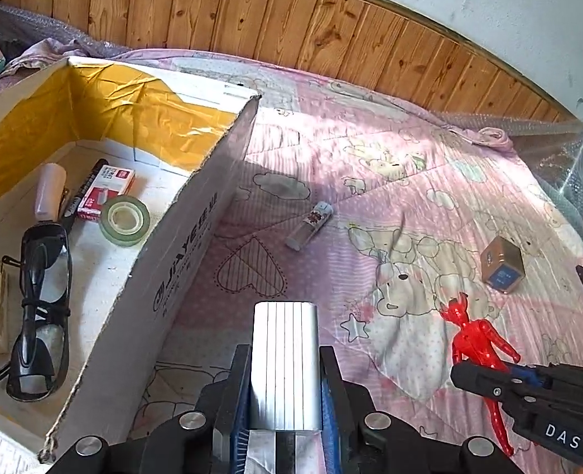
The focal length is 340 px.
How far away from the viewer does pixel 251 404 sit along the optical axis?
0.091m

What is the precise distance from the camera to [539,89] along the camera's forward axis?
2.248 feet

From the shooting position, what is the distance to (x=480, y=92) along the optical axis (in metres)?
0.709

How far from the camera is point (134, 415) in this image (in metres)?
0.184

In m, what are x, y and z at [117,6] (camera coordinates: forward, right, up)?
(0.513, -0.344, 0.477)

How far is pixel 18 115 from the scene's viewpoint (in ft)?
0.791

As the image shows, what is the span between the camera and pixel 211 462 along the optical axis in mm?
65

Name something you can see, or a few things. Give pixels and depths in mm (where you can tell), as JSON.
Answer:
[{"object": "ribbed silver block", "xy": [285, 363], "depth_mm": 98}, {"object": "cardboard box", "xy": [173, 245]}, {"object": "small gold tin", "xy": [500, 261], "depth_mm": 373}, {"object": "glasses", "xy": [40, 301]}, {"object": "pink bed quilt", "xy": [396, 201], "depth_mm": 455}, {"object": "glue stick", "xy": [309, 226], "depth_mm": 359}]

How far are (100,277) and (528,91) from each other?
38.99 inches

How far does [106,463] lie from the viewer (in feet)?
0.190

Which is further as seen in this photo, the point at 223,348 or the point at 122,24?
the point at 122,24

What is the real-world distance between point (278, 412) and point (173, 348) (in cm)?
17.3

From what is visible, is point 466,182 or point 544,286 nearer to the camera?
point 544,286

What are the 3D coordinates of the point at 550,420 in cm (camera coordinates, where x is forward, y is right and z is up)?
(10.9, 12.3, -8.2)

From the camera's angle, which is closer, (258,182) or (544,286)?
(258,182)

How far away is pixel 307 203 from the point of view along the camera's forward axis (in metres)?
0.397

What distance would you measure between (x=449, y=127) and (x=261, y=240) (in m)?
0.665

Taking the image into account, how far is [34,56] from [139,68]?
0.355 m
